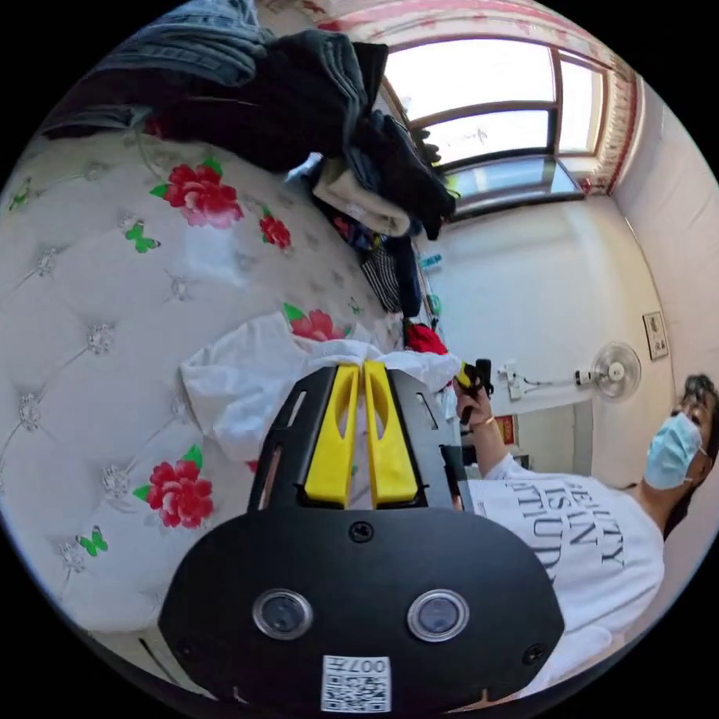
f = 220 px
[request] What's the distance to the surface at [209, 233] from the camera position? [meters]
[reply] ~0.290 m.
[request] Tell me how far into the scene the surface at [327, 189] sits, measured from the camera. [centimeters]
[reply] ~52.5 cm.
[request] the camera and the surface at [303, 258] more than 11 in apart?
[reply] Yes.
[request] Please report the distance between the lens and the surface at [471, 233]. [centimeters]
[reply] ~199.6 cm.
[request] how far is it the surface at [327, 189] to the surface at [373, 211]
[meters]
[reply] ~0.152 m.
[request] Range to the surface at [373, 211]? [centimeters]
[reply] ~58.7 cm.
